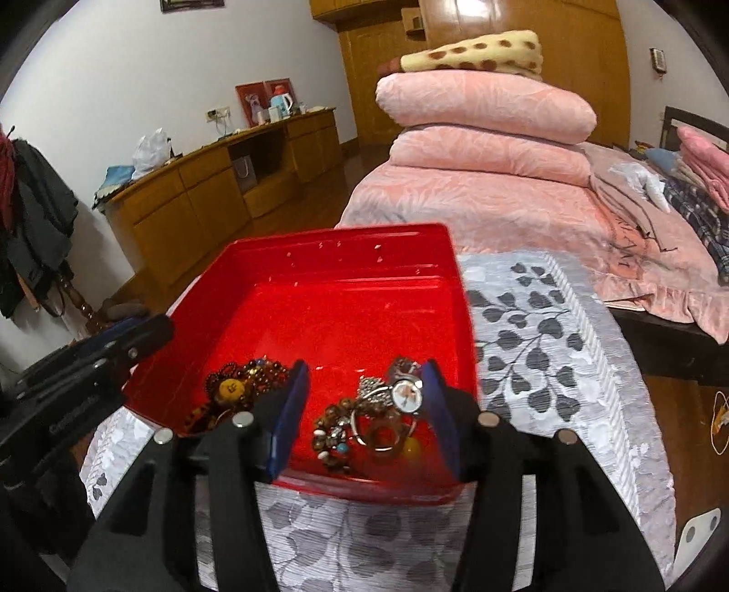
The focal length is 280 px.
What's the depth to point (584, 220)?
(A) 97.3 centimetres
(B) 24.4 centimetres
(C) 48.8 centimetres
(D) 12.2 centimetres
C
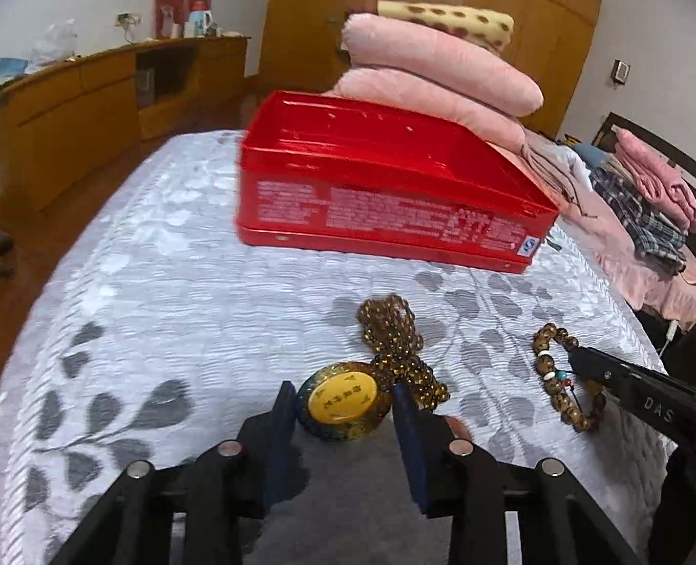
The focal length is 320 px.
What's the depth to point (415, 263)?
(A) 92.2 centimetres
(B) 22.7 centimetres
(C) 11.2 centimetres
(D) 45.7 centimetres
B
